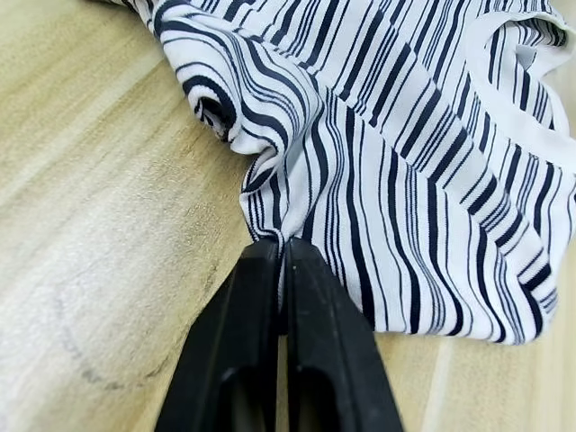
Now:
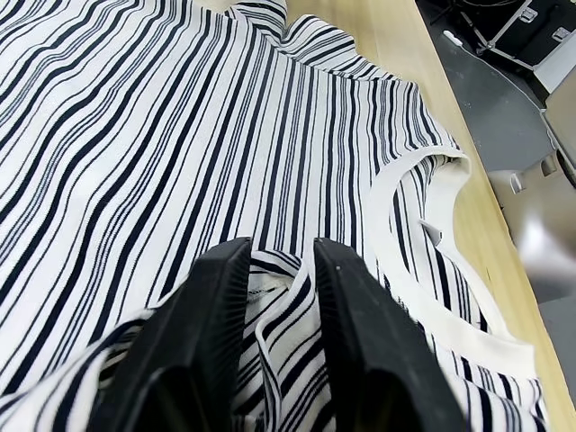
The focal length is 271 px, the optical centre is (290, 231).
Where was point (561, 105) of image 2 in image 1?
out of view
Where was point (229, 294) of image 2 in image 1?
on the gripper
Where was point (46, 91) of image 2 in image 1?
out of view
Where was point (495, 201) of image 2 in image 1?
out of view
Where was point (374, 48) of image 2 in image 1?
out of view
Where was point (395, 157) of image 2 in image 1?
[508, 11]
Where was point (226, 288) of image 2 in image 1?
on the gripper
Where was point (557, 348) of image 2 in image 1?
out of view
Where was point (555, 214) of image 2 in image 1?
out of view
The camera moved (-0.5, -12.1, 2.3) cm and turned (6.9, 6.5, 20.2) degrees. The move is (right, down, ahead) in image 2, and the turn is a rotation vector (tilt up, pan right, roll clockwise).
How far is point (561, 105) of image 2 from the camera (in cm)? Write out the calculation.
Match in image 1: out of view, so can't triangulate
Depth ≈ 19.4 cm
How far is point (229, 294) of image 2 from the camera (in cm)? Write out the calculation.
Match in image 1: it moves with the camera, so can't triangulate
Depth ≈ 7.2 cm
